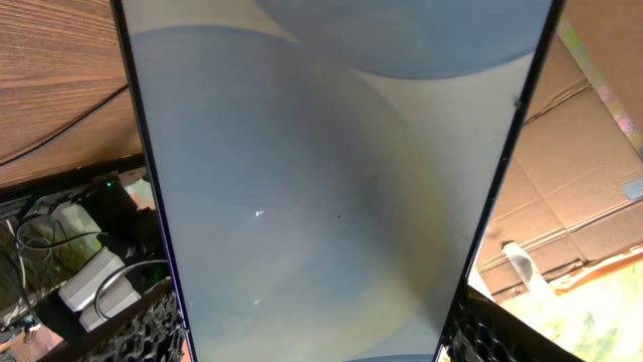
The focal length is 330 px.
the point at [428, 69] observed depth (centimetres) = 6.1
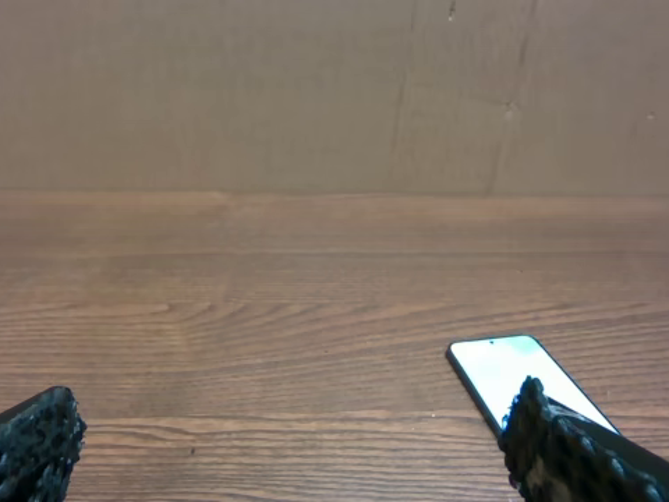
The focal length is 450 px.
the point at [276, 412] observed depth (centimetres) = 30.1
